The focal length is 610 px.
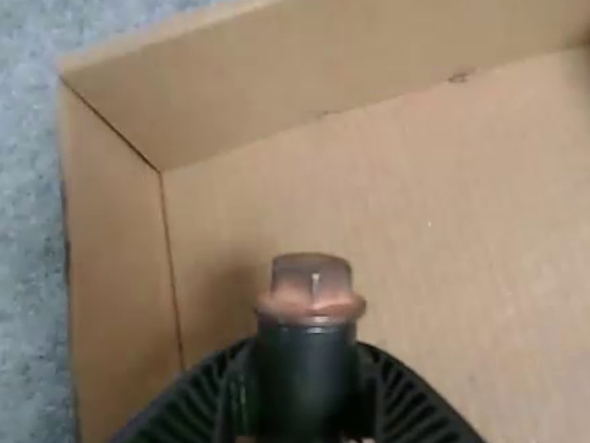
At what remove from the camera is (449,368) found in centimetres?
14.7

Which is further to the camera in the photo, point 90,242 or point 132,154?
point 132,154

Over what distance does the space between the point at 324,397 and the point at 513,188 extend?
8.1 centimetres

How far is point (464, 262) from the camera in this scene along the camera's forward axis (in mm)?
155

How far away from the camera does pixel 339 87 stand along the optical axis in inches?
6.54

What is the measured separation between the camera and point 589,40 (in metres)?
0.17

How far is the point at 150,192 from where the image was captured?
181mm

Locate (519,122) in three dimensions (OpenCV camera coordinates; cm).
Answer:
(6.1, -2.7, 16.4)

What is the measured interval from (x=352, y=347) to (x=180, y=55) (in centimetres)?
8.1

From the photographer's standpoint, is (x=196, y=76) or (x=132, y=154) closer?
(x=196, y=76)

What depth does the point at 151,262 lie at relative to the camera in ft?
0.55

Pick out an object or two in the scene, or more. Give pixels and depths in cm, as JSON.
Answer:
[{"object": "cardboard box", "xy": [363, 65], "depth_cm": 16.0}]

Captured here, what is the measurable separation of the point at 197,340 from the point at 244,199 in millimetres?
42

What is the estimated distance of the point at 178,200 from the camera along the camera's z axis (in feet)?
0.61

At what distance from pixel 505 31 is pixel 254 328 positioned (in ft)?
0.34

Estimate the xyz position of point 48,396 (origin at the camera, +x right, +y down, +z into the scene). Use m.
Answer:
(-0.069, 0.049, 0.178)

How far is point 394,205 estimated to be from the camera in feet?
0.54

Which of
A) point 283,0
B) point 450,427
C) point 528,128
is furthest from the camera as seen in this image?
point 528,128
